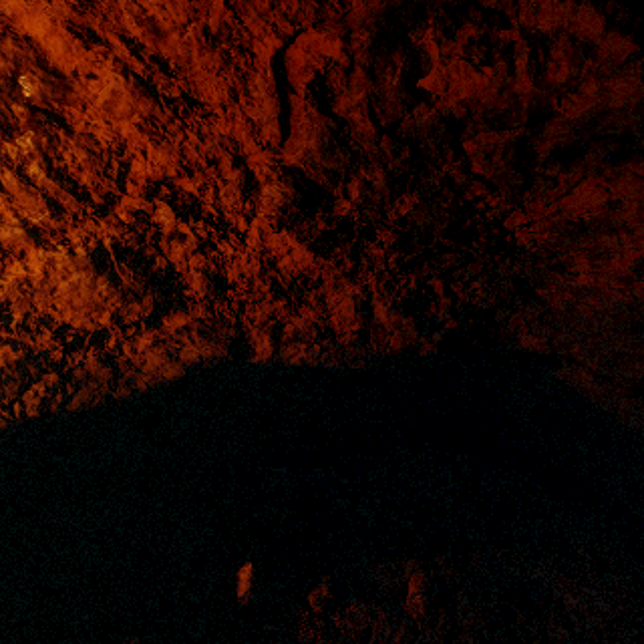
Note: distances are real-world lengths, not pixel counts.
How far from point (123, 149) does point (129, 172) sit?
85 mm

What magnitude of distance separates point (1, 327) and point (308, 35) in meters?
1.64

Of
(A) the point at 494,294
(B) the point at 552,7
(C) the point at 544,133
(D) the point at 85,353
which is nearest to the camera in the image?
(B) the point at 552,7

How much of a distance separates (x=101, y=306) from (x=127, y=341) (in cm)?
19

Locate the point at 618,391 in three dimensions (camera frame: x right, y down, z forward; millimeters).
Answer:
(1143, 246, 2579)

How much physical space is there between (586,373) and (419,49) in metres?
1.56

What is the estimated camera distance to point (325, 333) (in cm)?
255

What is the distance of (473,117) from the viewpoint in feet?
5.93

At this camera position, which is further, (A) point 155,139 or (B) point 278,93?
(A) point 155,139

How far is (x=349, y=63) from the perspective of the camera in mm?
1719

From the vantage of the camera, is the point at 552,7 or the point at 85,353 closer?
the point at 552,7

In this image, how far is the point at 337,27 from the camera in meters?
1.62

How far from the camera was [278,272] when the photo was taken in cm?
238

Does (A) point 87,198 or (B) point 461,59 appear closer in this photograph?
(B) point 461,59

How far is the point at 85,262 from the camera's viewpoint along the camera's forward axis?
234cm

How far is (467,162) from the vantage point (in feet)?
6.38

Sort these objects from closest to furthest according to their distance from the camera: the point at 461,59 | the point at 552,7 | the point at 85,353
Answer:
the point at 552,7 < the point at 461,59 < the point at 85,353

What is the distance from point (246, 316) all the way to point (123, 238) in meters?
0.56

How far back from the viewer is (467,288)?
2395 mm

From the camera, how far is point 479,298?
2.44 meters

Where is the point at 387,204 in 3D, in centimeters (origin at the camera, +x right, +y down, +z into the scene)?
(22, -40, 212)

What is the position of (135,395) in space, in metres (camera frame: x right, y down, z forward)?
(-0.78, 0.28, 2.75)

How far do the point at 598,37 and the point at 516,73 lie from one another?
0.22m
